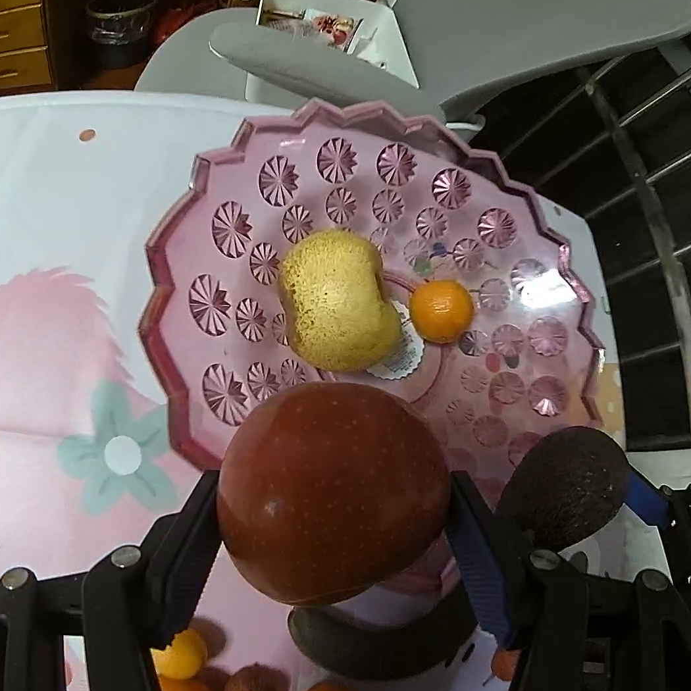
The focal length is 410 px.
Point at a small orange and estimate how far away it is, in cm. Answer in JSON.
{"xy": [439, 305], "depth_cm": 23.3}
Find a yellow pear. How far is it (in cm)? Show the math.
Location: (341, 320)
Edges: (314, 234), (356, 370)
Apparent size = √((356 - 314)² + (370 - 234)²) = 142 px
Actual size ≈ 7.1 cm
Distance = focal length × actual size / apparent size = 410 × 7.1 / 142 = 20.5 cm
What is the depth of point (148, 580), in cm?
7.1
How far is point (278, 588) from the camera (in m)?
0.09
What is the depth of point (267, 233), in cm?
21.2
